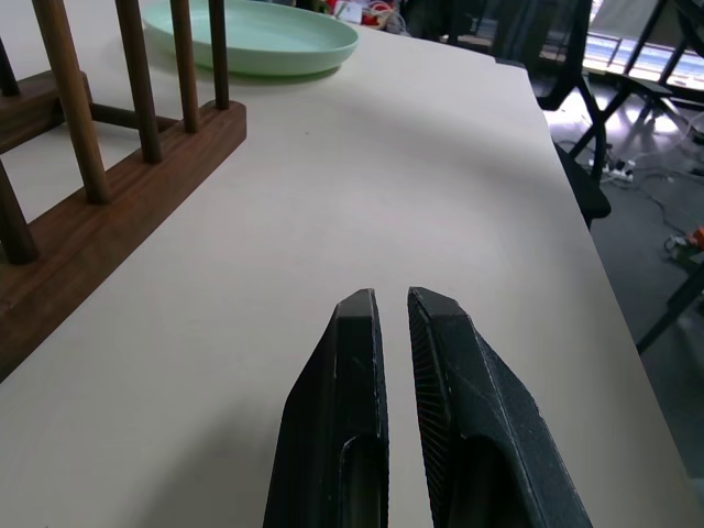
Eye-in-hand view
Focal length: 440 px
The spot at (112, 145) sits 9.6 inches from the camera.
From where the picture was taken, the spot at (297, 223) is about 8.4 inches away.
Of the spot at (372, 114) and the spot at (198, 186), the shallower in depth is the spot at (198, 186).
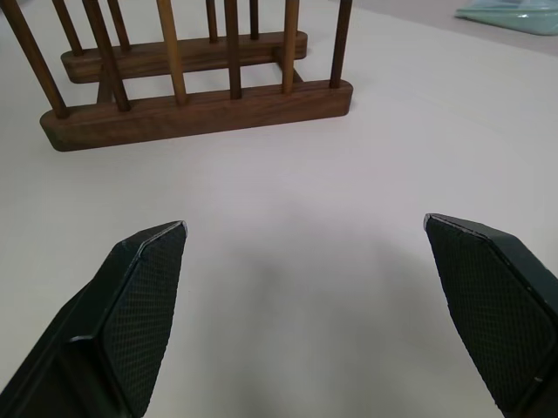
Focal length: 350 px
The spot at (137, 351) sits 2.7 inches from the camera.
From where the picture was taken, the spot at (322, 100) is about 9.9 inches away.
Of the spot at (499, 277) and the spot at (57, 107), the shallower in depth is the spot at (499, 277).
